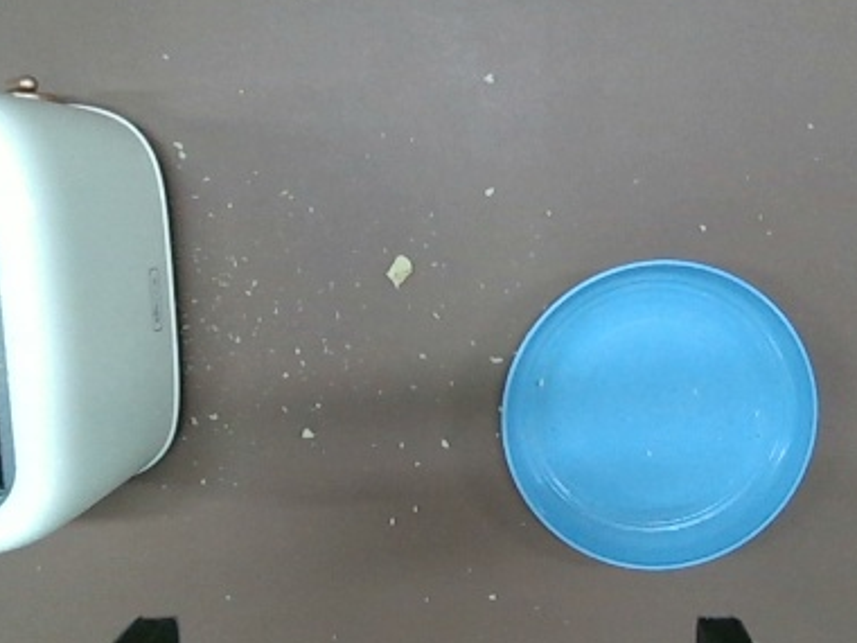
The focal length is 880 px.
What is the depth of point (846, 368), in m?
0.570
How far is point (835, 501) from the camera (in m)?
0.580
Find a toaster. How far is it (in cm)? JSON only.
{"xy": [10, 206], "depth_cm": 38.9}
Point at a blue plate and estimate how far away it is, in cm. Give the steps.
Location: (661, 407)
Opposite edges: (504, 415), (817, 415)
Size in the image = 817 − 504 = 313 px
True size ≈ 19.7 cm
Distance from the camera = focal length × true size / size in the image = 880 × 19.7 / 313 = 55.4 cm
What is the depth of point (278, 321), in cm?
55.8
